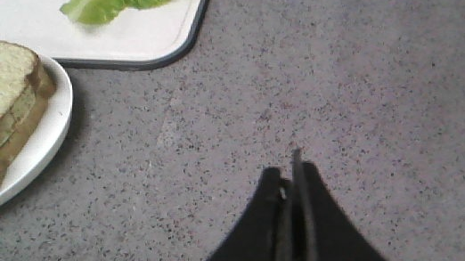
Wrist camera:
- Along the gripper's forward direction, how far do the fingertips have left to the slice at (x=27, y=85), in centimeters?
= 23
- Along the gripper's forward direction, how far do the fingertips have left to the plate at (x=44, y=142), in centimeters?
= 21
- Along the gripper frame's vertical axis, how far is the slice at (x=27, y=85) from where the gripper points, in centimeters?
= down: 6
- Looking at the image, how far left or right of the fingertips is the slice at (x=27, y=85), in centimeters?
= left: 21
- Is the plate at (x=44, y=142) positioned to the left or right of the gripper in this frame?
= left
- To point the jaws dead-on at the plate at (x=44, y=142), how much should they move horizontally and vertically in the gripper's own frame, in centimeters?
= left: 19; down: 10
